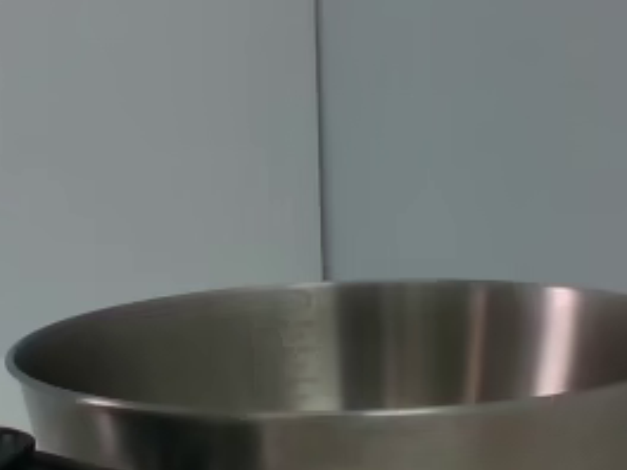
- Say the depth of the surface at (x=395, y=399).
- Depth: 55.7 cm.
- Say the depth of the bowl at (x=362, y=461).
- Depth: 37.1 cm.
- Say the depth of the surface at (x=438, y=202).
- Depth: 93.1 cm.
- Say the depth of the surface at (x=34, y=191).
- Depth: 90.5 cm.
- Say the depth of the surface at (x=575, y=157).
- Depth: 83.0 cm.
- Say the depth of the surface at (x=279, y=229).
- Depth: 100.4 cm.
